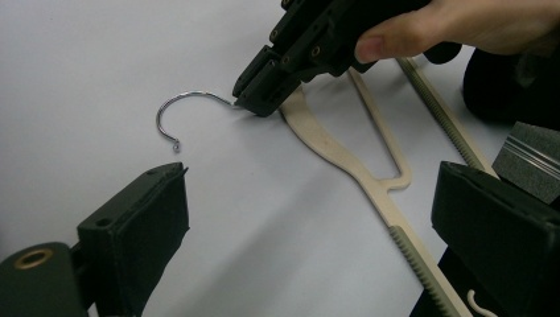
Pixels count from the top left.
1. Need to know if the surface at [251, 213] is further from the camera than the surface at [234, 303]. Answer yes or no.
Yes.
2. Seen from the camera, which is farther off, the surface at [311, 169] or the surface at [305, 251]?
The surface at [311, 169].
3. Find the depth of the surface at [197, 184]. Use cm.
16.3 centimetres.
